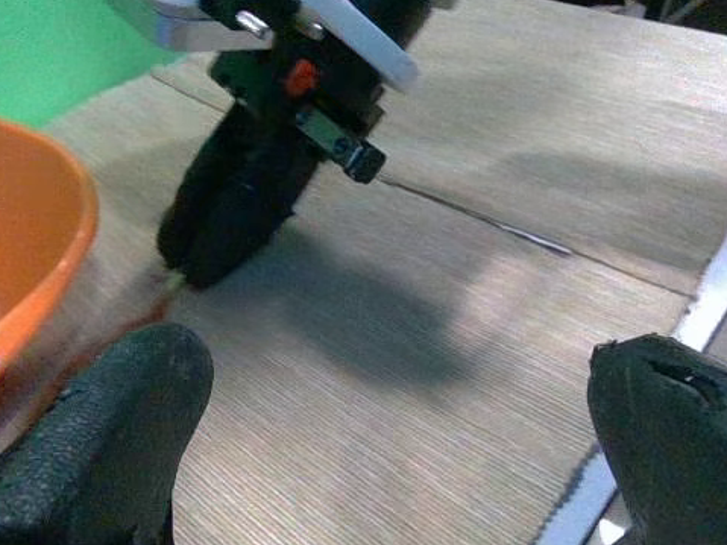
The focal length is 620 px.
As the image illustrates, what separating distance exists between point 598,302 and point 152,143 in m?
0.24

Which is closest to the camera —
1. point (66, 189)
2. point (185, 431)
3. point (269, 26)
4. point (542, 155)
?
point (185, 431)

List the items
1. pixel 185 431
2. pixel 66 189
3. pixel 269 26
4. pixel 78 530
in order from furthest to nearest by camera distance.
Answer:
pixel 66 189, pixel 269 26, pixel 185 431, pixel 78 530

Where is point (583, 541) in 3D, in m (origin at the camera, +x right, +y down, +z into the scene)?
(0.064, 0.078, 0.177)

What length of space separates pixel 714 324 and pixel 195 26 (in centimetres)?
20.4

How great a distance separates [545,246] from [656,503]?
19.0 centimetres

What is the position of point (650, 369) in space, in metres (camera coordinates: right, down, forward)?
(0.039, 0.013, 0.084)

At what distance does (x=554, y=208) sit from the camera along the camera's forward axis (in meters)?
0.28

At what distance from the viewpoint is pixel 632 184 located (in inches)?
11.25

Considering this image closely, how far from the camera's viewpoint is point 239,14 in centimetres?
17.5

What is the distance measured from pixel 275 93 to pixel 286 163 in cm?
2.8

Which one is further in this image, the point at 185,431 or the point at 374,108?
the point at 374,108

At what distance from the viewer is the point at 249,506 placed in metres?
0.19

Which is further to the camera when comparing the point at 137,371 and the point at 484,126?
the point at 484,126

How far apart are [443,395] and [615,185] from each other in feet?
0.45

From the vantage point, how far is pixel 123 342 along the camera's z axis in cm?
8.5

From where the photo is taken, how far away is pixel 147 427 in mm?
75

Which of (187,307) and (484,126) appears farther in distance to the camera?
(484,126)

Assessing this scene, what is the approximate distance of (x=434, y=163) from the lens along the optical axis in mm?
307

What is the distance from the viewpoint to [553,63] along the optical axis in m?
0.36

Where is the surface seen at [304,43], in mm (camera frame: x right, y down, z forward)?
(-20, -76, 211)

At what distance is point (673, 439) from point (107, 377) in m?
0.07

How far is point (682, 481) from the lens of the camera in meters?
0.07
